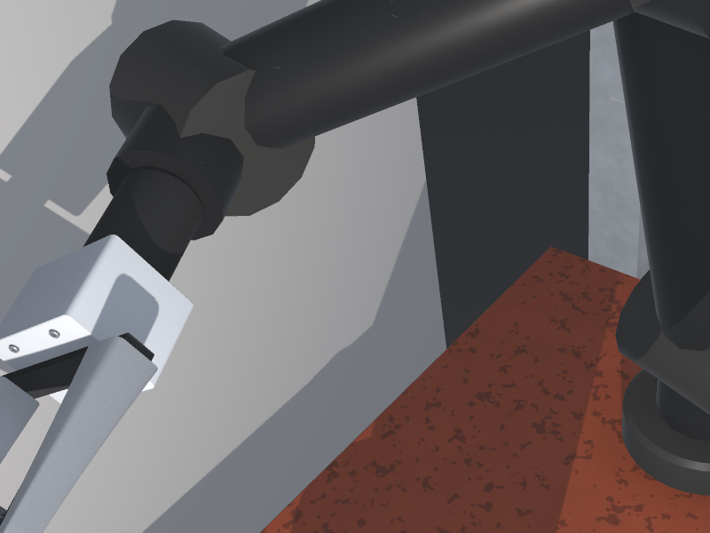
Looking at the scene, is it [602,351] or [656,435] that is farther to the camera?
[602,351]

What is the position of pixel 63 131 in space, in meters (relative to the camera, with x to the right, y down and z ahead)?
(-0.203, -0.094, 0.671)

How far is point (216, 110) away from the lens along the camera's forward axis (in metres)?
0.516

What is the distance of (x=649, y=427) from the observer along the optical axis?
27.82 inches

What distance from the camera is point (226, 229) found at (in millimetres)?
825

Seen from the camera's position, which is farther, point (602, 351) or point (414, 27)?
point (602, 351)

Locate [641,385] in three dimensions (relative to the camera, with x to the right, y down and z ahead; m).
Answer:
(0.219, 0.091, 0.739)

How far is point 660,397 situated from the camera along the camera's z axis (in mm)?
703

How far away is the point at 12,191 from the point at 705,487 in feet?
1.726

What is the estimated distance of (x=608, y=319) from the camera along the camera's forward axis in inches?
33.44

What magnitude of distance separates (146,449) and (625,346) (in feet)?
1.373

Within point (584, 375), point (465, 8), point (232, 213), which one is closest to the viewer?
point (465, 8)

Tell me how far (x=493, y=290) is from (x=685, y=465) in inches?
52.51

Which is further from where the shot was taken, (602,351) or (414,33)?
(602,351)

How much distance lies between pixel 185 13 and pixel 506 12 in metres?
0.329

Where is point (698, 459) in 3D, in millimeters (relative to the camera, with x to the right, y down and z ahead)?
(241, 136, 679)

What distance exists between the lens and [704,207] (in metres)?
0.538

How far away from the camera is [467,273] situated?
6.778ft

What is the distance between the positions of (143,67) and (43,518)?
0.274 m

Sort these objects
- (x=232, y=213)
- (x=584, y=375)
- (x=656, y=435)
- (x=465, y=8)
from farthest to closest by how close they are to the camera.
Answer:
(x=584, y=375) > (x=656, y=435) > (x=232, y=213) > (x=465, y=8)

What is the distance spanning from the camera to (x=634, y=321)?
26.41 inches

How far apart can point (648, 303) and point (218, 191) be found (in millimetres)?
319

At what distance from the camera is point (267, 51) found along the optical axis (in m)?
0.516
